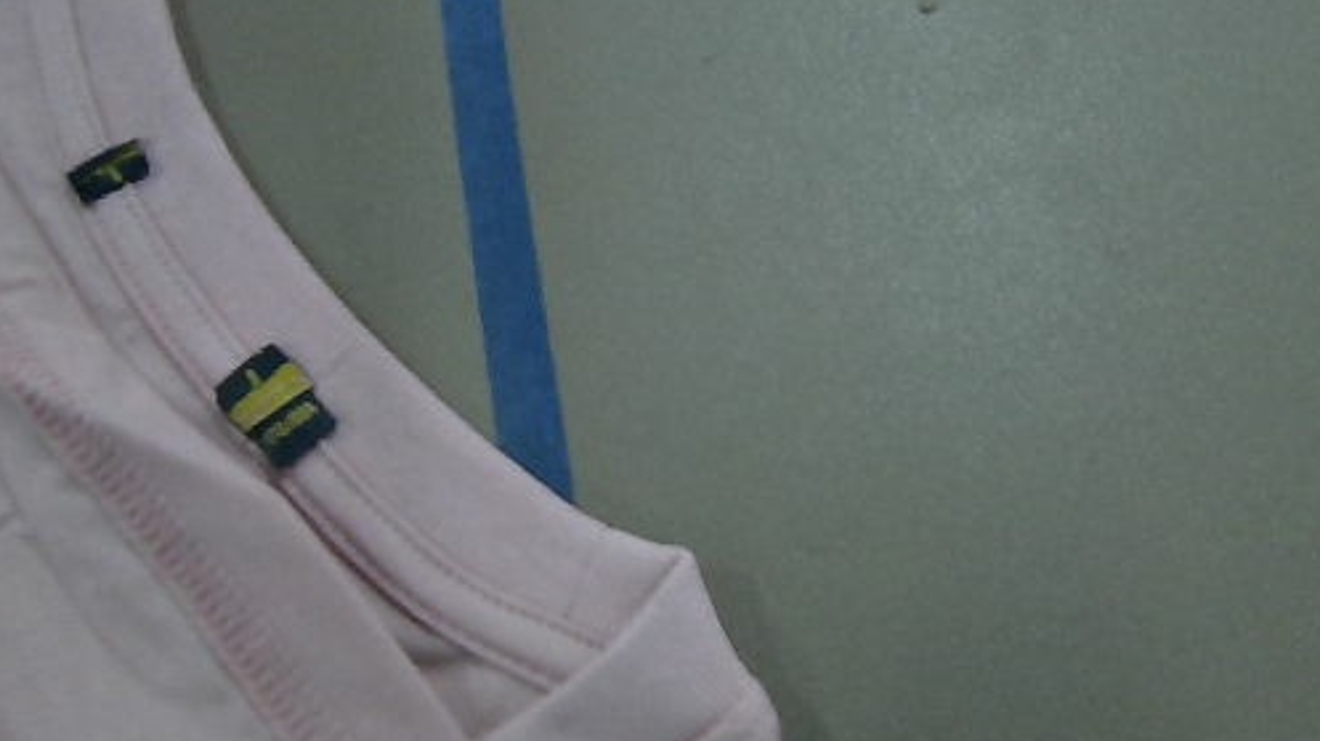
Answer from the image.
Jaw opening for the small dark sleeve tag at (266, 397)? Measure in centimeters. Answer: 1.2
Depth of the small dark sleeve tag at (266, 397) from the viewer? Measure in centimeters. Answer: 18.2
